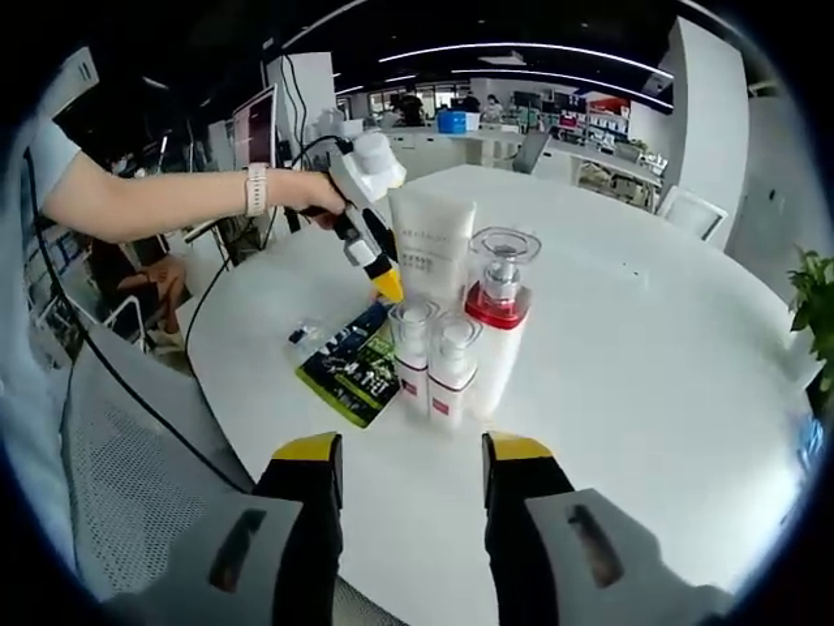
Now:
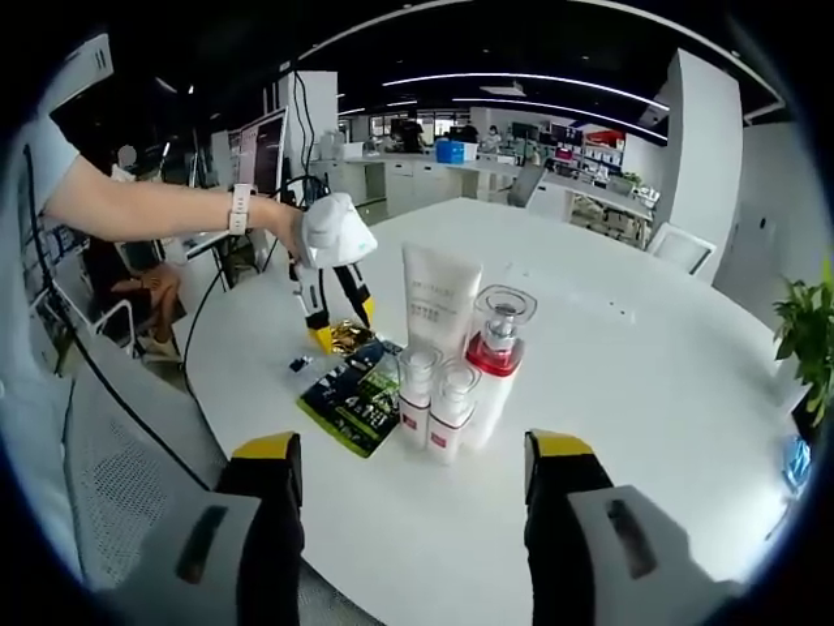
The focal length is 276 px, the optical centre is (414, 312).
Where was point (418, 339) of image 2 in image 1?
[413, 293]
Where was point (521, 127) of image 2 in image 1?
[524, 96]
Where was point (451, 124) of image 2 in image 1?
[452, 96]
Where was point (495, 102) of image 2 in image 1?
[495, 72]
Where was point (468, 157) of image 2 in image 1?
[470, 126]
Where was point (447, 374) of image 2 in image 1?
[443, 329]
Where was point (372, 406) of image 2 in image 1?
[372, 372]
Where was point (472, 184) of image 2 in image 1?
[476, 153]
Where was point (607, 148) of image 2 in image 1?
[612, 115]
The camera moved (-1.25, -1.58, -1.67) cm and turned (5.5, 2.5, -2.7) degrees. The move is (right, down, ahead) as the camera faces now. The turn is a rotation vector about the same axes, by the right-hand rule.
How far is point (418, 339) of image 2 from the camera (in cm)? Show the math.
Match in image 1: (413, 293)
Lens distortion: small
Without the rotation = (413, 293) rotated by (-5.5, -2.5, 2.7) degrees = (401, 319)
Disparity in y = 319 - 339 = -20 px
Pixels from centre = 319 - 312 = 7 px
Depth = (focal length * move down - pixels from centre * move ahead) / disparity = (276 * (-1.58) - 7 * (-1.67)) / (-20) = (-436.08 - (-11.69)) / (-20) = -424.39 / (-20) = 21.2 cm
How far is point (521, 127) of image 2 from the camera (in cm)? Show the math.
Match in image 1: (524, 96)
Lens distortion: too large to triangulate
Depth: about 417.5 cm
